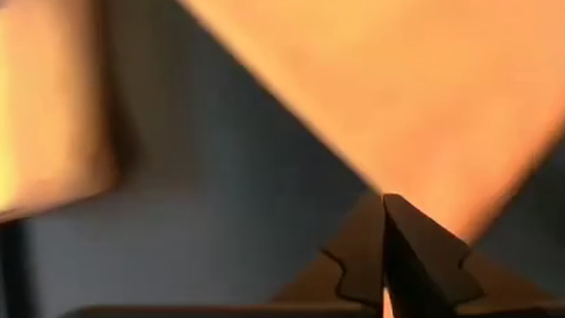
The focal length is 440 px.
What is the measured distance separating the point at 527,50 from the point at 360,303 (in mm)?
140

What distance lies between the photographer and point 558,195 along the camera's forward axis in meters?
0.152

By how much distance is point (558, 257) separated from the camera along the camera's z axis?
0.500ft

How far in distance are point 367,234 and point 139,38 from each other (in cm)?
29.2

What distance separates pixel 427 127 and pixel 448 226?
42 millimetres

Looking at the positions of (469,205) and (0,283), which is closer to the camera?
(469,205)

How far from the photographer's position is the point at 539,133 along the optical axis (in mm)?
152

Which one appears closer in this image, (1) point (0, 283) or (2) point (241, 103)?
(2) point (241, 103)

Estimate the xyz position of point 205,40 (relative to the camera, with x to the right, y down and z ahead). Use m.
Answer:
(-0.047, -0.075, 0.281)

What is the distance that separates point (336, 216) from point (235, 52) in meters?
0.116

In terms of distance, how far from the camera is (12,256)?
46.9cm

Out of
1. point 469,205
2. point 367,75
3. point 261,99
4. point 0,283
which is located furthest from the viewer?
point 0,283

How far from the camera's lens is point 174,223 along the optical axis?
30.6 cm

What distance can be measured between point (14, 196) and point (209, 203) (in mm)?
172

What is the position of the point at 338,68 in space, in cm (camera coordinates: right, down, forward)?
(2.8, -4.4, 21.2)

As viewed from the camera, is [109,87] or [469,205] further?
[109,87]

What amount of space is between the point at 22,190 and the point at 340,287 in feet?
1.138

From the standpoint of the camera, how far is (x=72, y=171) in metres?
0.327

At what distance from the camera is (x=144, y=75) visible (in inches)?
12.79

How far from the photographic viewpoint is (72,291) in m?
0.401

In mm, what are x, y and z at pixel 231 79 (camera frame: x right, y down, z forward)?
(-29, -47, 266)

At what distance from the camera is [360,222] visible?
0.087 m

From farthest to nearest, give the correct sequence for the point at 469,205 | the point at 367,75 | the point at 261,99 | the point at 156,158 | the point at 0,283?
1. the point at 0,283
2. the point at 156,158
3. the point at 261,99
4. the point at 367,75
5. the point at 469,205
